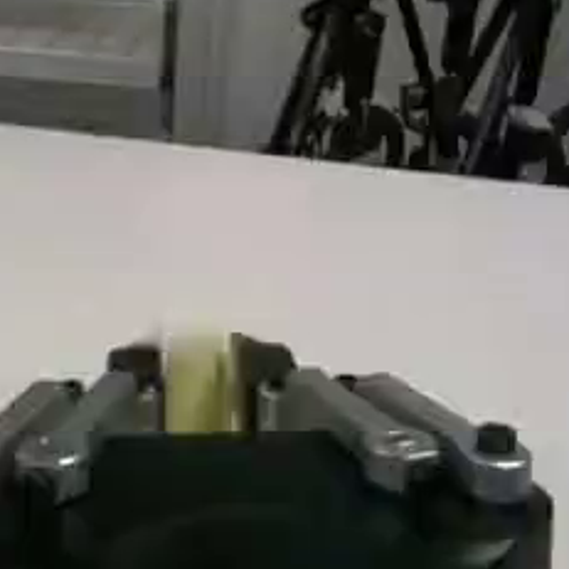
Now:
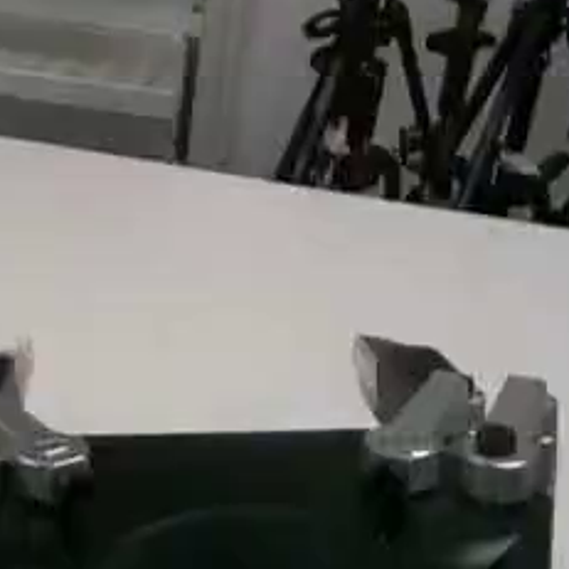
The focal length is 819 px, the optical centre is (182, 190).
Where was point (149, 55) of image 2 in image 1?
[126, 21]
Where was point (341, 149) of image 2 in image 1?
[338, 111]
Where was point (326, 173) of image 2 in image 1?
[323, 138]
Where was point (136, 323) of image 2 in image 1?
[101, 343]
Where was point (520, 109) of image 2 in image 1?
[530, 59]
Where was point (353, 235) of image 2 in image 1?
[357, 214]
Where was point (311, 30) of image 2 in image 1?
out of view
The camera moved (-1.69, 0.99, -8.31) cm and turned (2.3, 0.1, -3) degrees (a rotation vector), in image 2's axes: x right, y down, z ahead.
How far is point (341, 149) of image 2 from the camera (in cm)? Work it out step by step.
Match in image 1: (338, 111)
Lens distortion: small
With the camera's turn undone = (338, 111) rotated by (-2.3, -0.1, 3) degrees = (339, 152)
Parallax in y = 152 - 149 = 3 px, too small to triangulate
Depth by eye ≈ 121.0 cm
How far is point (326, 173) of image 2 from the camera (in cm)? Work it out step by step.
Match in image 1: (323, 138)
Lens distortion: small
With the camera's turn undone = (323, 138) rotated by (-2.3, -0.1, 3) degrees = (323, 178)
Parallax in y = 178 - 173 = 5 px, too small to triangulate
Depth by eye ≈ 124.9 cm
